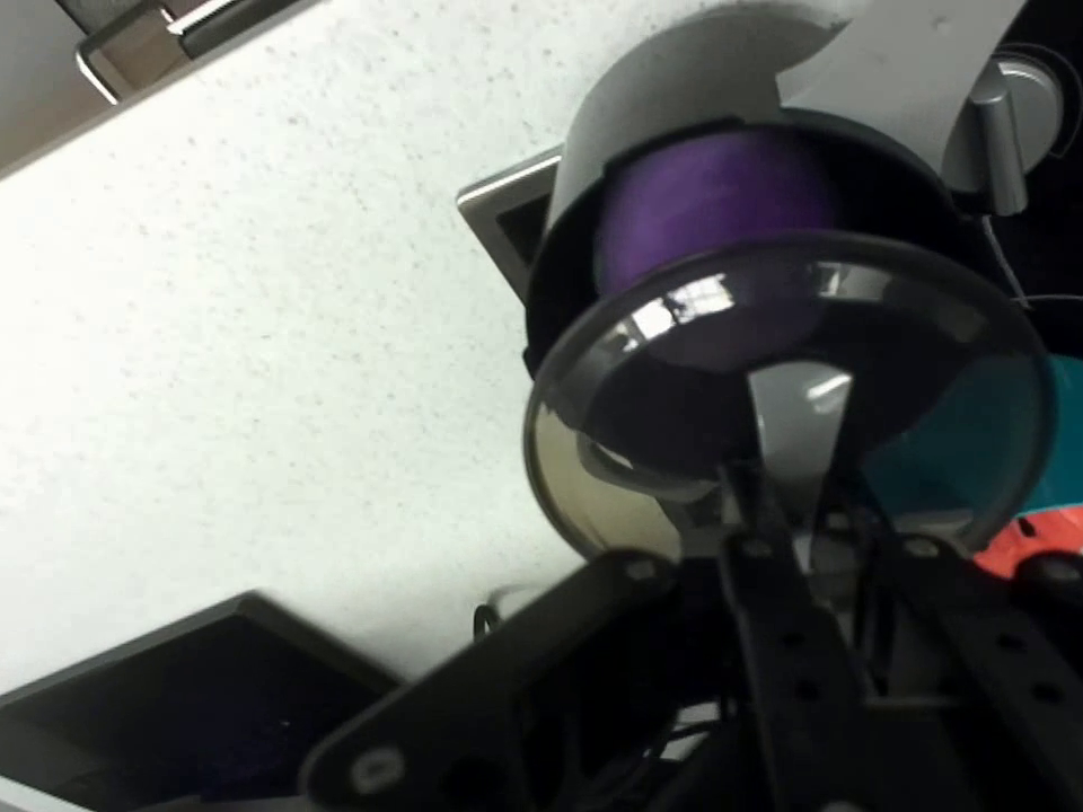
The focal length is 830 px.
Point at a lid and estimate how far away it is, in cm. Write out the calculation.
Location: (813, 353)
Edge pixels: (530, 398), (1052, 388)
Span in the image = √((1052 - 530)² + (398 - 388)²) = 522 px
Actual span ≈ 10.9 cm
Depth = focal length · actual span / span in the image = 830 · 10.9 / 522 = 17.3 cm
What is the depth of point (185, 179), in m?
0.283
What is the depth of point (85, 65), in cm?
49.7
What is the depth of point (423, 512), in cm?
40.6
